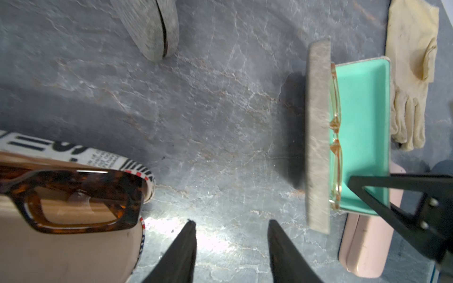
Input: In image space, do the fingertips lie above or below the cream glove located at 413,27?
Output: below
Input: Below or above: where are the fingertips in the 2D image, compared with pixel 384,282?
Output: above
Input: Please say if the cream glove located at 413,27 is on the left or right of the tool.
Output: right
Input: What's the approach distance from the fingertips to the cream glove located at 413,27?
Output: approx. 267 millimeters
